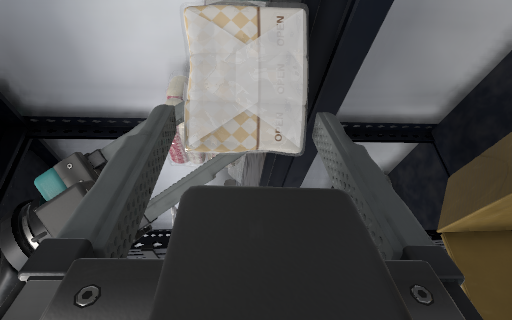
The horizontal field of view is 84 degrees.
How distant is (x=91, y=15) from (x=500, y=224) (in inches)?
31.99

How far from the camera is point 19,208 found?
23.1cm

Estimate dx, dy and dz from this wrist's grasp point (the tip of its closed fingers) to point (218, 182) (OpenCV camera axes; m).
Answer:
(-0.146, 0.113, 0.977)

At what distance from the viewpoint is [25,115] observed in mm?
759

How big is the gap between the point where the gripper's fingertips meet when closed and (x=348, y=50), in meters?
0.093

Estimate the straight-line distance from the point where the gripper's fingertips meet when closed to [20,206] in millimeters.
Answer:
205

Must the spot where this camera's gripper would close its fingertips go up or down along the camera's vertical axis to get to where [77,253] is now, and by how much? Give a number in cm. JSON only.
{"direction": "down", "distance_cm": 4.6}

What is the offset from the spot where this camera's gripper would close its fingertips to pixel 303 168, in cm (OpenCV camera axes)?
(6.2, 3.3, 16.8)

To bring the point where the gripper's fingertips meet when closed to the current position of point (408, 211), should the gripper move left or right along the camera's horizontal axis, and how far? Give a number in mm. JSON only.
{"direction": "right", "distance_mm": 58}

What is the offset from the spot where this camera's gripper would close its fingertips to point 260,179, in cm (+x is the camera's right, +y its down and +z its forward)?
(1.1, 4.7, 19.1)

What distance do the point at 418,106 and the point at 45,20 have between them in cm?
92.1

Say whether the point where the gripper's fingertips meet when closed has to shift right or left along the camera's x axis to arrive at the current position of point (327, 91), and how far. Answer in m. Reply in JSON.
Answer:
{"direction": "right", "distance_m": 0.064}

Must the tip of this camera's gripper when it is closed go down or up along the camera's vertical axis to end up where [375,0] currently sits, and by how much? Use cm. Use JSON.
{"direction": "up", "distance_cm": 7.2}

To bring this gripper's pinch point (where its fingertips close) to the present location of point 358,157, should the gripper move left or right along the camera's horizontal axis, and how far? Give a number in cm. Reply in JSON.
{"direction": "right", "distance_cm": 5.1}

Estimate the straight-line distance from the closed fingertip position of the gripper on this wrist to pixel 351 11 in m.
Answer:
0.095

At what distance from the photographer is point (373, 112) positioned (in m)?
0.829

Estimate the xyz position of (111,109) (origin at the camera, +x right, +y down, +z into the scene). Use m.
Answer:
(-0.386, -0.135, 0.758)

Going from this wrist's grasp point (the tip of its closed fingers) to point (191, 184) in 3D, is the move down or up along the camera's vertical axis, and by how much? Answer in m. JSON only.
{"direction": "down", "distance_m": 0.042}

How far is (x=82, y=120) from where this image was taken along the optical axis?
2.585 ft

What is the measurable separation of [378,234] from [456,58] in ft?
2.557
